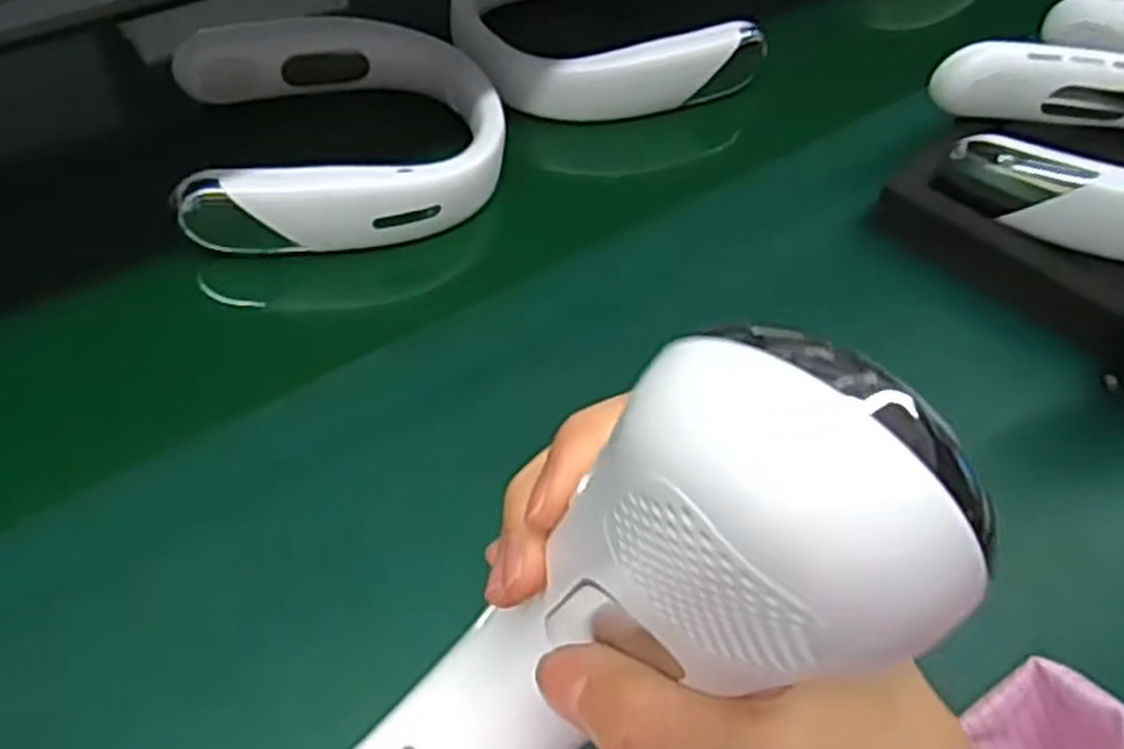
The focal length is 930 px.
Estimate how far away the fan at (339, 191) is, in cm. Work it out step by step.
Opposite edges: (176, 187), (497, 185)
Real size ≈ 20.4 cm
Size in the image = √((497 - 176)² + (187 - 185)²) = 321 px
Distance from the camera = focal length × real size / size in the image = 930 × 20.4 / 321 = 59.1 cm
